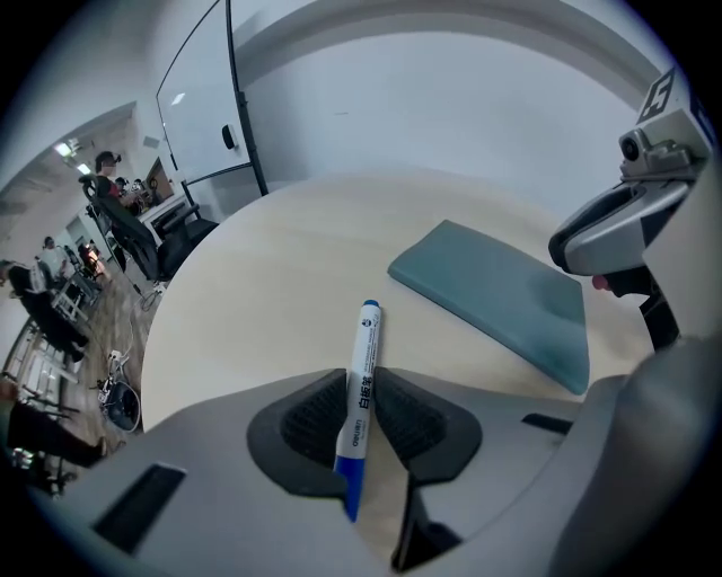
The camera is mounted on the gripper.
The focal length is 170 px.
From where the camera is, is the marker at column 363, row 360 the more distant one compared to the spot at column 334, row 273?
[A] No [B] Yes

[A]

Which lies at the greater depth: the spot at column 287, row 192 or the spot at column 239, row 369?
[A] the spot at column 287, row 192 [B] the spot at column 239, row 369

[A]

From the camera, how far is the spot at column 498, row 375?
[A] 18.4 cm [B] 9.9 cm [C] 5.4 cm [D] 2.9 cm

[B]

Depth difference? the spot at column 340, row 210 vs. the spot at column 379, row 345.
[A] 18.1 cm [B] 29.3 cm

[A]

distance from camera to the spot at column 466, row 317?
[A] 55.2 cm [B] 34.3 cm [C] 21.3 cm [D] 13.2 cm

[D]

